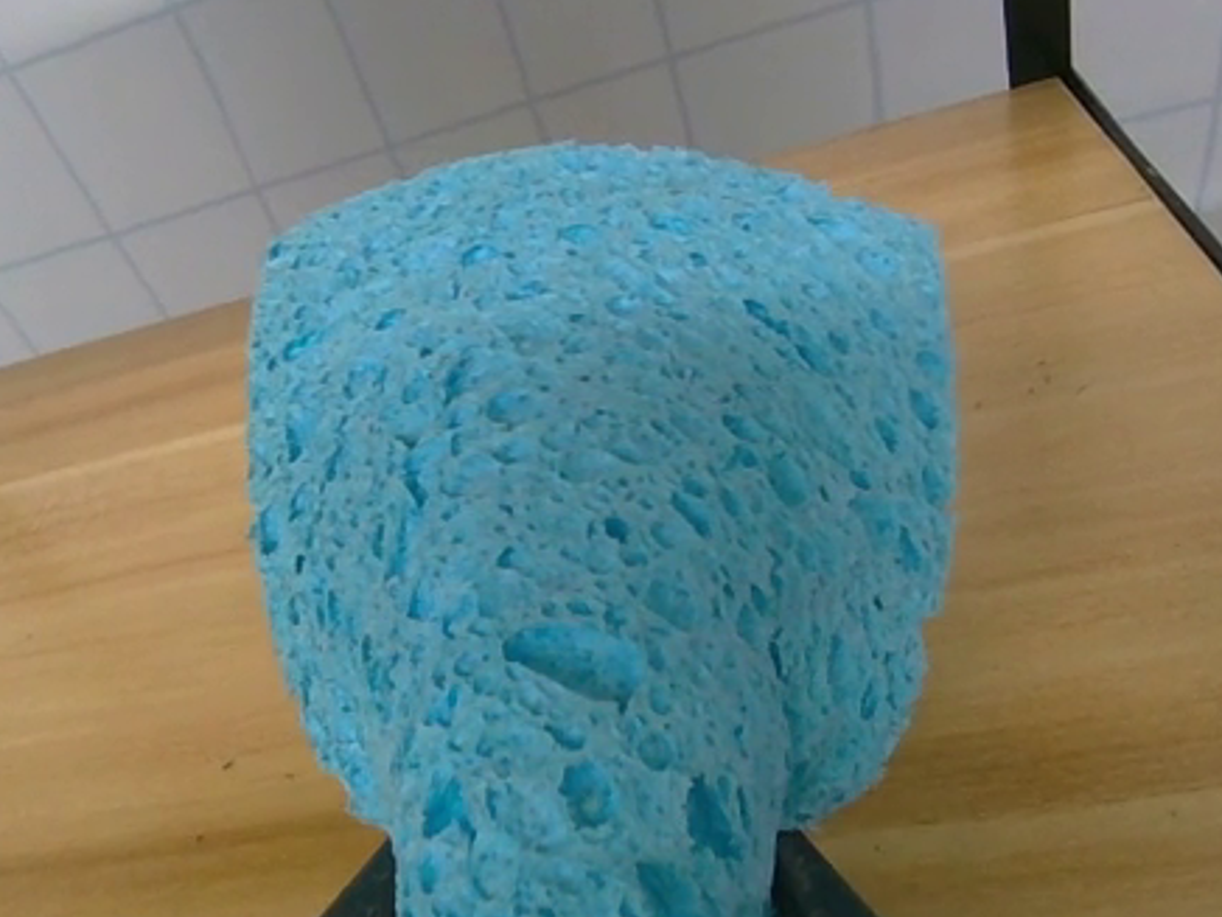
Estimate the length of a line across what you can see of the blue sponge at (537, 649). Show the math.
Actual span ~ 5.7 cm
Opposite edges: (276, 649), (920, 649)
Apparent span = 920 - 276 = 644 px
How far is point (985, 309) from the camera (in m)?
0.172
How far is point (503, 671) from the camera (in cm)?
7.3
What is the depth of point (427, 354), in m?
0.093
